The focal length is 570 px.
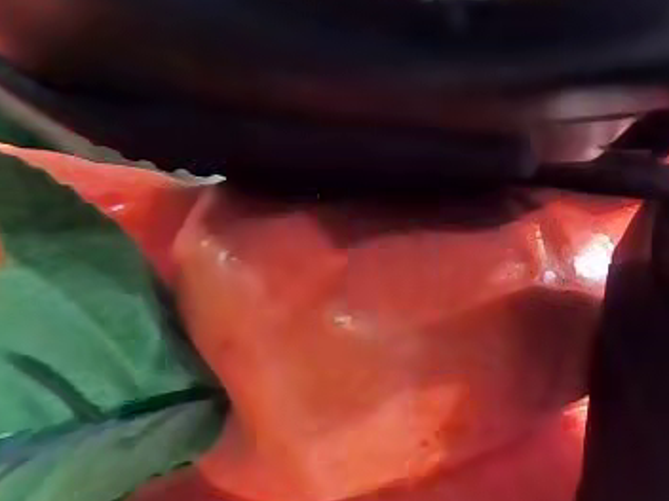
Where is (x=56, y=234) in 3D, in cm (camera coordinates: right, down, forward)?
(-3.3, -0.1, 7.9)

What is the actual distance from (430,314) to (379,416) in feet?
0.054

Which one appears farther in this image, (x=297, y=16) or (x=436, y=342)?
(x=436, y=342)

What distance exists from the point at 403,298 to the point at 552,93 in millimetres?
32

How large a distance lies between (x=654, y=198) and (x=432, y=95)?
0.033 metres

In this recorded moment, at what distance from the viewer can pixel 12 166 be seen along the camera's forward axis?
83mm

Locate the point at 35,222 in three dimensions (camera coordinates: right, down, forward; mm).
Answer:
(-35, -3, 79)

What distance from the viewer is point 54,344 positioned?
0.243 ft

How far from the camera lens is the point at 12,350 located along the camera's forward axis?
0.239ft

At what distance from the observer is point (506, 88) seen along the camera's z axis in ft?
0.162

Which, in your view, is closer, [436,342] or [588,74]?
[588,74]

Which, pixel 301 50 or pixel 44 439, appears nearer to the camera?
pixel 301 50

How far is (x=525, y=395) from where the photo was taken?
7.7 cm

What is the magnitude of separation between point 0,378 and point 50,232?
0.018 m

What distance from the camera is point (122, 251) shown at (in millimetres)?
79

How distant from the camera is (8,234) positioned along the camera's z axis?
78 millimetres

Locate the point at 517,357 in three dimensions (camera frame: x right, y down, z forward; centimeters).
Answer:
(2.5, 1.5, 7.4)

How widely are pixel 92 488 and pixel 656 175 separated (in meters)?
0.079

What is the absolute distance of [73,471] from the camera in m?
0.072

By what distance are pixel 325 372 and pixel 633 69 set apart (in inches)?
1.93

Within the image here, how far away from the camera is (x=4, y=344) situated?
2.88 inches
